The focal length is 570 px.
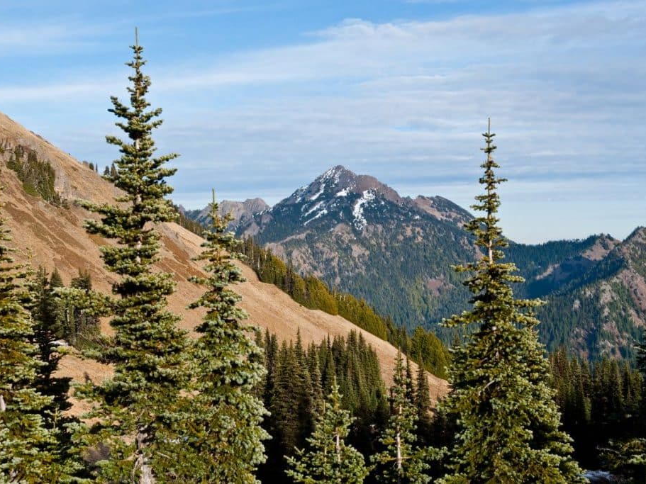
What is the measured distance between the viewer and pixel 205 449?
23633mm

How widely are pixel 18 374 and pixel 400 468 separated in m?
23.5

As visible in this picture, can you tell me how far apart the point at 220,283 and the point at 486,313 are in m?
11.5

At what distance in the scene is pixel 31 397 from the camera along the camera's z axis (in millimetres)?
26782

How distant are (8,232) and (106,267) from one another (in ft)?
31.6

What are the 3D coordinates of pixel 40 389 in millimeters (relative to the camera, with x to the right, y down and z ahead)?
(-18271, 9556, 37128)

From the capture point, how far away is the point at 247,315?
2390 cm

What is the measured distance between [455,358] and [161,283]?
13.0 meters

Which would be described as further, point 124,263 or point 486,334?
point 486,334

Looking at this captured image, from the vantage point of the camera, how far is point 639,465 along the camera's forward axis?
128 feet

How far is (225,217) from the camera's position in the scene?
24.0 meters

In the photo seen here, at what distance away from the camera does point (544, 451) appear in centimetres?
2353

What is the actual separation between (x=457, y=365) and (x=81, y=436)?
49.5 ft

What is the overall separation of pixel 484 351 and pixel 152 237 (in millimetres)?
14467

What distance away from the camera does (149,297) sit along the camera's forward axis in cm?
2085

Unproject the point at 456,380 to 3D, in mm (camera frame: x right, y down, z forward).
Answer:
(5861, 6077, 24872)

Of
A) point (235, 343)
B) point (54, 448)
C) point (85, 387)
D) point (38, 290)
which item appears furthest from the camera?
point (38, 290)

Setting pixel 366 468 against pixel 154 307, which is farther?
pixel 366 468

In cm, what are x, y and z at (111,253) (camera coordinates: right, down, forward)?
(-752, 41, 2038)

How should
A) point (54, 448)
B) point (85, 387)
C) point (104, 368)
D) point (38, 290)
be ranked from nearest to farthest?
point (85, 387)
point (54, 448)
point (38, 290)
point (104, 368)

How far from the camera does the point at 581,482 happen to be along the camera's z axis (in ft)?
98.1

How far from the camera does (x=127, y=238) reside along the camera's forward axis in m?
21.0

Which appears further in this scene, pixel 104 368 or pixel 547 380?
pixel 104 368
